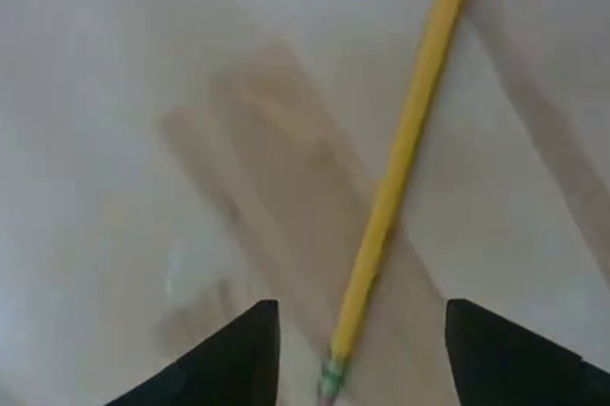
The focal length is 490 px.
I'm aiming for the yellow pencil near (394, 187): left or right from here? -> right
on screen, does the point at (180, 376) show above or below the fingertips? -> below
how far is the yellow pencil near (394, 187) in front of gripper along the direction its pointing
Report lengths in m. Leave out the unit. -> 0.039
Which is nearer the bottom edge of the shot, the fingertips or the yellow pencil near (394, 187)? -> the fingertips
